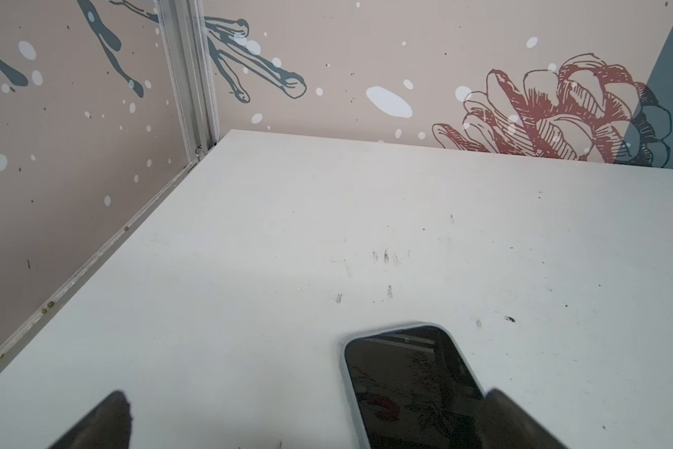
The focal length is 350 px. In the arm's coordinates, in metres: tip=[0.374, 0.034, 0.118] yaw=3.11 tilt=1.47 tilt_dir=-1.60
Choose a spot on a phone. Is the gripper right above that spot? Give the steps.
Phone: pixel (413, 388)
Spot straight below the gripper: below the picture
Error right in the picture ≈ 0.064 m
Error up in the picture ≈ 0.064 m
Picture right, in the arm's axes = (cos(yaw), sin(yaw)) = (cos(3.11), sin(3.11)) = (-1.000, 0.032)
Picture up, in the arm's axes = (-sin(yaw), cos(yaw)) = (-0.032, -1.000)
Move = error right · picture right + error up · picture up = 0.064 · (-1.000, 0.032) + 0.064 · (-0.032, -1.000) = (-0.066, -0.062) m
Target = tip + move = (0.374, 0.034) + (-0.066, -0.062) = (0.308, -0.028) m
Length of the move = √((-0.066)² + (-0.062)²) = 0.091 m
Lined up (within 0.02 m)? 0.091 ≥ 0.02, so no
